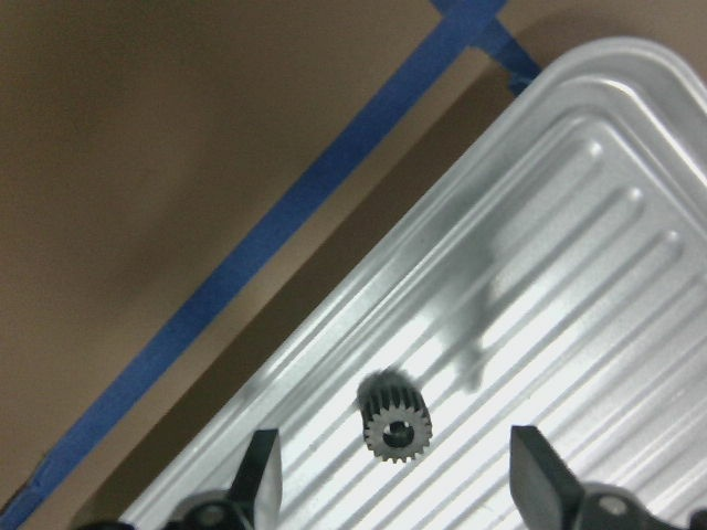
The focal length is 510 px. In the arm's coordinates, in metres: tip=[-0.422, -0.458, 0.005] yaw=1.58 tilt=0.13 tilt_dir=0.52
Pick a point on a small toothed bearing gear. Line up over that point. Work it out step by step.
Small toothed bearing gear: at (393, 409)
Going straight down, the gripper lands at: (393, 449)
Offset right in the picture ≈ -0.001 m
Offset up in the picture ≈ 0.015 m
Picture right, in the arm's axes = (cos(yaw), sin(yaw)) = (cos(1.58), sin(1.58)) = (-0.009, 1.000)
Picture up, in the arm's axes = (-sin(yaw), cos(yaw)) = (-1.000, -0.009)
Move = offset right * picture right + offset up * picture up = -0.001 * (-0.009, 1.000) + 0.015 * (-1.000, -0.009) = (-0.015, -0.001) m
Target = tip + move = (-0.422, -0.458) + (-0.015, -0.001) = (-0.437, -0.459) m
Distance to move = sqrt((-0.015)^2 + (-0.001)^2) = 0.015 m
Lined up before moving (within 0.02 m)? 0.015 < 0.02, so yes
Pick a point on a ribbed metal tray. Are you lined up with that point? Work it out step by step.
Ribbed metal tray: at (536, 293)
Going straight down, the gripper lands at: (393, 449)
Offset right in the picture ≈ 0.045 m
Offset up in the picture ≈ 0.047 m
Picture right, in the arm's axes = (cos(yaw), sin(yaw)) = (cos(1.58), sin(1.58)) = (-0.009, 1.000)
Picture up, in the arm's axes = (-sin(yaw), cos(yaw)) = (-1.000, -0.009)
Move = offset right * picture right + offset up * picture up = 0.045 * (-0.009, 1.000) + 0.047 * (-1.000, -0.009) = (-0.047, 0.045) m
Target = tip + move = (-0.422, -0.458) + (-0.047, 0.045) = (-0.469, -0.413) m
Distance to move = sqrt((-0.047)^2 + 0.045^2) = 0.065 m
Lined up (within 0.02 m)? 0.065 >= 0.02, so no
